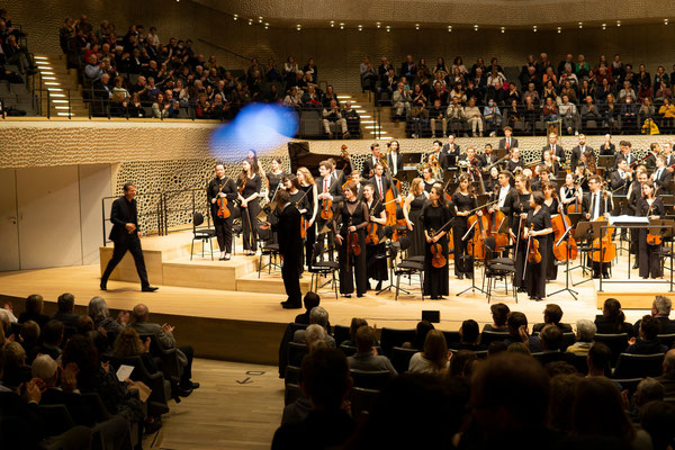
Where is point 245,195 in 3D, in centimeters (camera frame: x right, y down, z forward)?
(-139, -45, 1208)

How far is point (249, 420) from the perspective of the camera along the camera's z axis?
22.9 ft

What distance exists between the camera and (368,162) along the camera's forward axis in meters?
14.0

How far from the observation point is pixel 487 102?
20.1 m

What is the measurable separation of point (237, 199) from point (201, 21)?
1091 cm

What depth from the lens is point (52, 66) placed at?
50.8 feet

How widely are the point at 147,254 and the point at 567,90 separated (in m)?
12.5

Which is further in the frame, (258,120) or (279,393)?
(258,120)

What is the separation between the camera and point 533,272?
33.9ft

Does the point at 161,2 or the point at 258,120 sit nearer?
the point at 258,120

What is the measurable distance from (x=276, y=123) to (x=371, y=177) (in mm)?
4699

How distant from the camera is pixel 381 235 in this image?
10.6 meters

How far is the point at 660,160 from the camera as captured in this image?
1338 centimetres

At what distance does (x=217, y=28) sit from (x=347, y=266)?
13297 millimetres

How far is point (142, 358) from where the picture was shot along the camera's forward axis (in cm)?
642

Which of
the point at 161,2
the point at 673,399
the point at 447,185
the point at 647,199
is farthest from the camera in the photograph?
the point at 161,2

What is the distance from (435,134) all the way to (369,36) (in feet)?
21.4

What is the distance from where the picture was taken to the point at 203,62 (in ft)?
60.5

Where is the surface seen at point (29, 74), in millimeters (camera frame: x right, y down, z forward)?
(-5382, -2627, 13930)

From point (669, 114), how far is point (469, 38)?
7.59m

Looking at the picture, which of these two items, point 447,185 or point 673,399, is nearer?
point 673,399

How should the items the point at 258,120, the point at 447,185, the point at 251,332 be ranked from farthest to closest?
the point at 258,120
the point at 447,185
the point at 251,332

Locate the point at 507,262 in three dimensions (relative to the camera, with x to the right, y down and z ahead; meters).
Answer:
(2.21, 0.49, 10.31)
